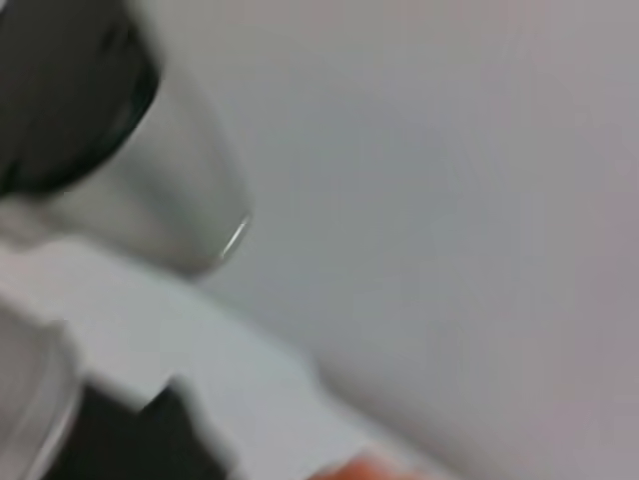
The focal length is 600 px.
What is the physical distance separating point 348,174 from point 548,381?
8.10 inches

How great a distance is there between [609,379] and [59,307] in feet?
1.626

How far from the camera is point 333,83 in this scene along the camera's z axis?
0.450m

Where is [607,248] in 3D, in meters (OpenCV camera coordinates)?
(0.167, 0.004, 0.363)

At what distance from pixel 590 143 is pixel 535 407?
0.188 m

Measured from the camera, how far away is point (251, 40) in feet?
1.582

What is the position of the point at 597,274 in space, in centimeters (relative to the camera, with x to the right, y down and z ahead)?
(16.5, 2.0, 37.1)

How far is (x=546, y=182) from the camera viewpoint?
0.375m

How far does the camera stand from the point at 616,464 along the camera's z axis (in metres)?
0.401

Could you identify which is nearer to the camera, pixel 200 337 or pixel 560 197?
pixel 560 197

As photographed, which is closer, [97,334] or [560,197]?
[560,197]

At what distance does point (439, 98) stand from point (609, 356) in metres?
0.196

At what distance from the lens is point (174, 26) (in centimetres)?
52.7

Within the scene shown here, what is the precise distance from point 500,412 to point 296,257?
0.209 m

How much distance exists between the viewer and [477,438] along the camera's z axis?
1.533ft

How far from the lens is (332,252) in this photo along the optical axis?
0.504 m

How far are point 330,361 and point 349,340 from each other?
0.116 feet

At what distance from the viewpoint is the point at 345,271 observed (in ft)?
1.645

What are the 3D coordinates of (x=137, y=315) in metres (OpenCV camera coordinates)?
(-0.190, 0.074, 0.611)

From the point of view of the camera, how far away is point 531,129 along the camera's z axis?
1.217 feet
